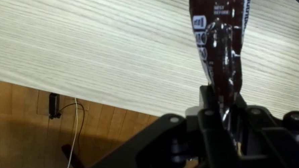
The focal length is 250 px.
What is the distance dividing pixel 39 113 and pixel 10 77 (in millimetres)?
1062

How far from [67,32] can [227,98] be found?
0.18 metres

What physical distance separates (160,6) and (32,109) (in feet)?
3.90

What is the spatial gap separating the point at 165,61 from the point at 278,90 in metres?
0.14

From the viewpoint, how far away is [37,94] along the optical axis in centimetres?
120.7

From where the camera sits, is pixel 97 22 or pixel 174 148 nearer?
pixel 174 148

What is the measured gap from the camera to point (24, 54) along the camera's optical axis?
0.889ft

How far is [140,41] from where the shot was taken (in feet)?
0.84

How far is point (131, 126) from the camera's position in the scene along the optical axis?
1.28m

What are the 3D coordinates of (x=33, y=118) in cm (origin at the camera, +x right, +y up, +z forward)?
(-57.0, -16.9, 128.5)

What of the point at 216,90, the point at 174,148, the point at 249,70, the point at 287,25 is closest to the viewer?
the point at 174,148

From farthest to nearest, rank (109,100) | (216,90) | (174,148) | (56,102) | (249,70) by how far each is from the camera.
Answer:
(56,102) → (109,100) → (249,70) → (216,90) → (174,148)

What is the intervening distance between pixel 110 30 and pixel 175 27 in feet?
0.22

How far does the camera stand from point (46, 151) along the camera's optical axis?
140.0cm

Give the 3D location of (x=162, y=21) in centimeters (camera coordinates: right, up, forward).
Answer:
(1.4, 6.2, 24.3)

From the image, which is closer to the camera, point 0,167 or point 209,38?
point 209,38

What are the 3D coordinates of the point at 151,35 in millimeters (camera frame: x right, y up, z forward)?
(3, 50, 250)

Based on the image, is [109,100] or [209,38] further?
[109,100]

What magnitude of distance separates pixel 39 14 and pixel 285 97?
11.17 inches

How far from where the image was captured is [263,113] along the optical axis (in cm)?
12.0

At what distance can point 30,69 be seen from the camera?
0.28m

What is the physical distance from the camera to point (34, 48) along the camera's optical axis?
266 millimetres

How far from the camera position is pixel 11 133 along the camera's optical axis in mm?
1348
